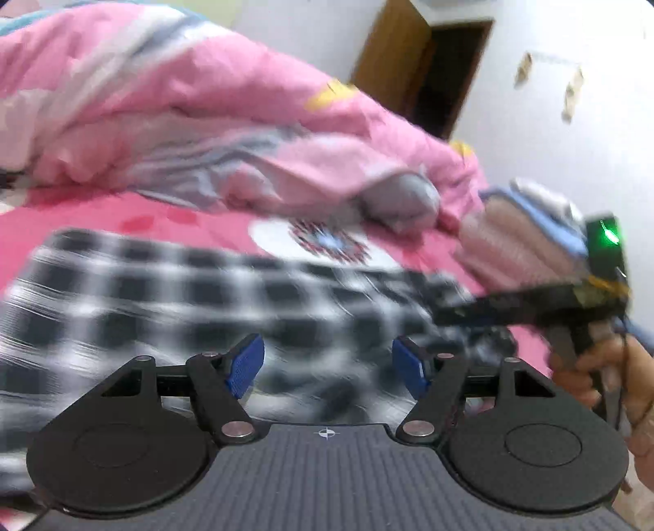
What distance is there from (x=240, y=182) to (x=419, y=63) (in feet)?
8.919

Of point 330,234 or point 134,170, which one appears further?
point 330,234

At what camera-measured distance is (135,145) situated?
0.330 meters

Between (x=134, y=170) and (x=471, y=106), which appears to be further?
(x=471, y=106)

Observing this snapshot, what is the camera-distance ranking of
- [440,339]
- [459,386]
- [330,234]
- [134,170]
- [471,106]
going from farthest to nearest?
[471,106] > [330,234] > [134,170] > [440,339] > [459,386]

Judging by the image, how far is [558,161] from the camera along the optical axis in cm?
123.7

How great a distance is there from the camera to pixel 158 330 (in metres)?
0.184

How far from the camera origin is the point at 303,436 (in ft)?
0.199

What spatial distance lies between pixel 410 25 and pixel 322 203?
2560 mm

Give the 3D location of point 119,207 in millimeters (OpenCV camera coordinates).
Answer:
(-265, -78, 319)

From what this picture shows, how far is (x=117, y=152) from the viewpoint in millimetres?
318

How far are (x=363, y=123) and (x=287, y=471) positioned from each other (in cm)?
59.1

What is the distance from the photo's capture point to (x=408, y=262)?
1.743 feet

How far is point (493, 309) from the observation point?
0.220 metres

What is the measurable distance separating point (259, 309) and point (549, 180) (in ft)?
5.606

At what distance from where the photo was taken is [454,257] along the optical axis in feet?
2.163

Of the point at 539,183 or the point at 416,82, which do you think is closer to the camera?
the point at 539,183

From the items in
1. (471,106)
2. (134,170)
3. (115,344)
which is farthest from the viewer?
(471,106)

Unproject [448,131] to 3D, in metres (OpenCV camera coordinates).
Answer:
(0.900, -1.032, 2.016)

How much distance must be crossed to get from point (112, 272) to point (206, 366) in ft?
0.603

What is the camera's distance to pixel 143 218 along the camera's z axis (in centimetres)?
32.5

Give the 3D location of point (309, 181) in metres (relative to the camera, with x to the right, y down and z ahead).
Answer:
(-0.029, -0.132, 0.451)

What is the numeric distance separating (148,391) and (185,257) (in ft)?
0.725
